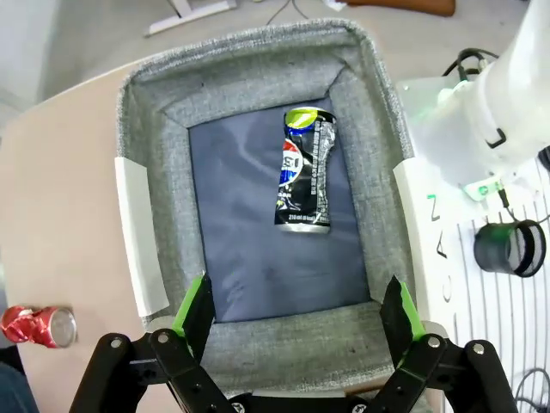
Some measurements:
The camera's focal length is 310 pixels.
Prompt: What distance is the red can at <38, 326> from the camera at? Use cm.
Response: About 28.8 centimetres.

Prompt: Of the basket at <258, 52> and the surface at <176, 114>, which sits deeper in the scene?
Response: the surface at <176, 114>

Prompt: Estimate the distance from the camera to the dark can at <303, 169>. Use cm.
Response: It's about 27.2 centimetres away.

